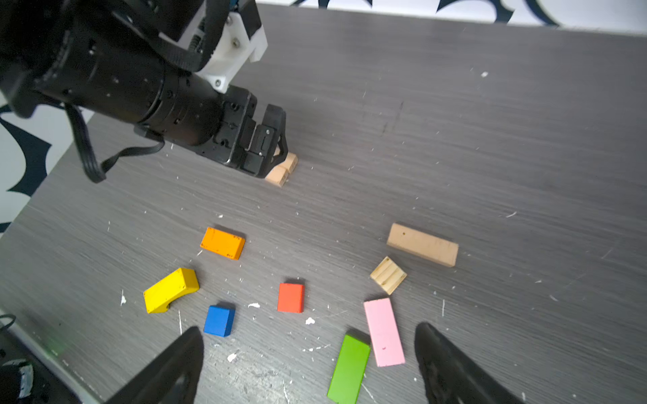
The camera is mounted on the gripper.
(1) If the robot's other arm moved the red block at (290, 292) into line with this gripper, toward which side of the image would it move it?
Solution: Right.
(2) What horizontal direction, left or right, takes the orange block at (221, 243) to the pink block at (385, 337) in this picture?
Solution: Right.
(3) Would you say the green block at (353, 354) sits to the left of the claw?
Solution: No.
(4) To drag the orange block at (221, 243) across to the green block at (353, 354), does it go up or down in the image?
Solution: Down.
